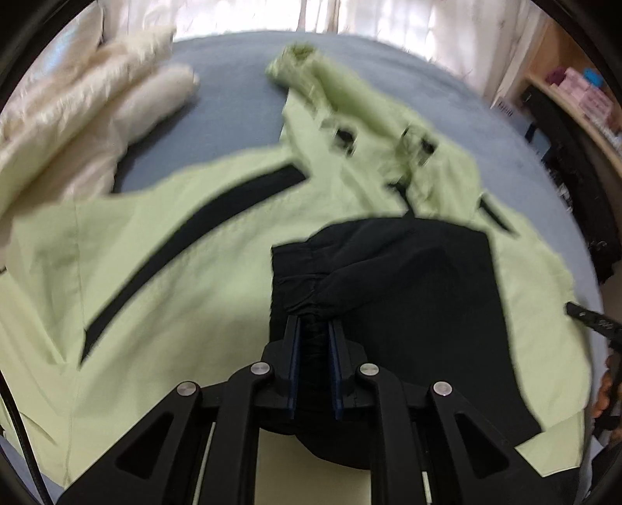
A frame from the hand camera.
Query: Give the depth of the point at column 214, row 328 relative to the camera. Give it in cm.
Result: around 12.8cm
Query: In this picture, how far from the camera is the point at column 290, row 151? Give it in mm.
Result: around 186mm
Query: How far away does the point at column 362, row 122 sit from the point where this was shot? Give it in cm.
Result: around 21.9cm
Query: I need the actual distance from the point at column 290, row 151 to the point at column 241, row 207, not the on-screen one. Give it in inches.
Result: around 2.8in
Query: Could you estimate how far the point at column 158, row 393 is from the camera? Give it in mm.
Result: around 102mm
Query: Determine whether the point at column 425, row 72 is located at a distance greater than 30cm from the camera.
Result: yes
